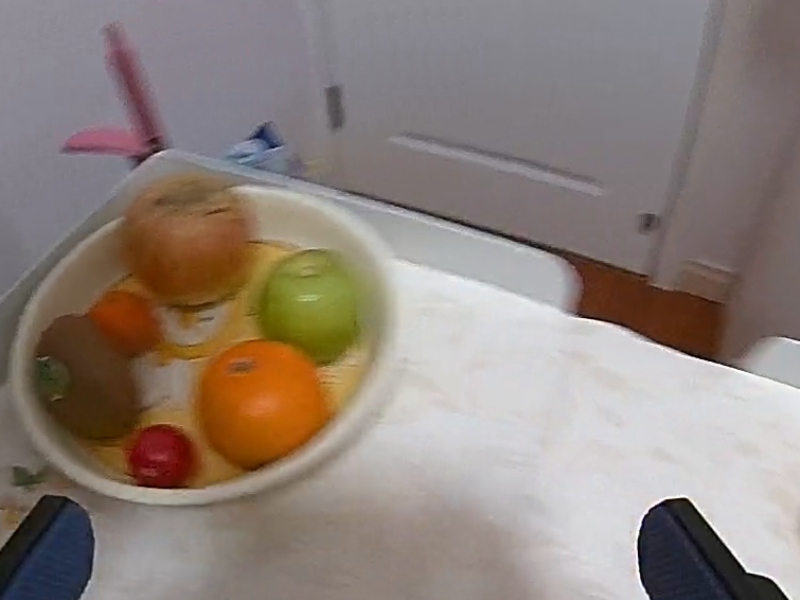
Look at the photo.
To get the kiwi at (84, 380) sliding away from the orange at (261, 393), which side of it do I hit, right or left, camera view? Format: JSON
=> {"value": "right"}
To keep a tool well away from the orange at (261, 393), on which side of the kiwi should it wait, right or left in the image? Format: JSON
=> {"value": "left"}
